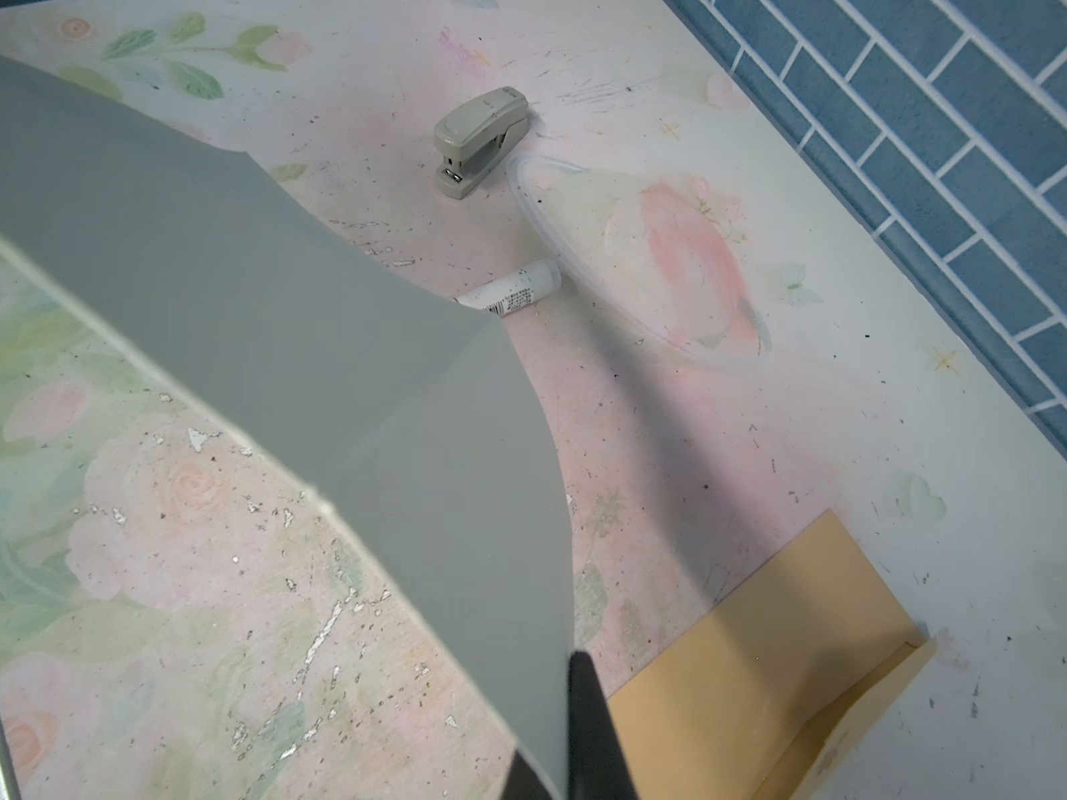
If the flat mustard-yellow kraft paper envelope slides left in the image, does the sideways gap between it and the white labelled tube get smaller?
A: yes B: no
A
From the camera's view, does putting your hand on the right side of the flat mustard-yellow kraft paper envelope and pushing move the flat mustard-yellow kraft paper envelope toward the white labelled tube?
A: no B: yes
B
